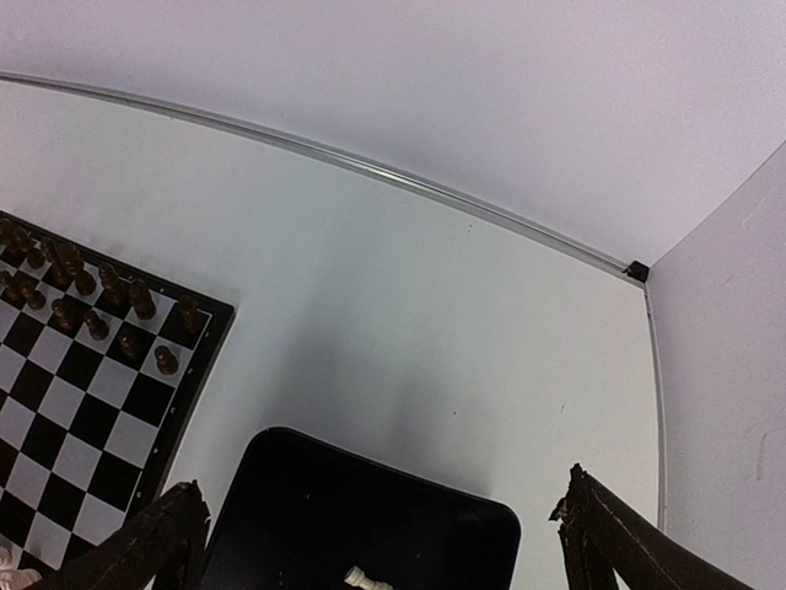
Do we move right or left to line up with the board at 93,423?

left

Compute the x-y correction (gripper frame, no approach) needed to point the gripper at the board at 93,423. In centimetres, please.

left 20.1 / down 9.8

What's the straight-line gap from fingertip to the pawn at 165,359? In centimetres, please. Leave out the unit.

22.2

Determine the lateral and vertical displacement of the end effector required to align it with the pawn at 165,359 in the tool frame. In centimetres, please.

left 14.6 / down 6.5

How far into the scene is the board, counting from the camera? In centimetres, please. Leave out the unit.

23.8

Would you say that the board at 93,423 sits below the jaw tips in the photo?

no

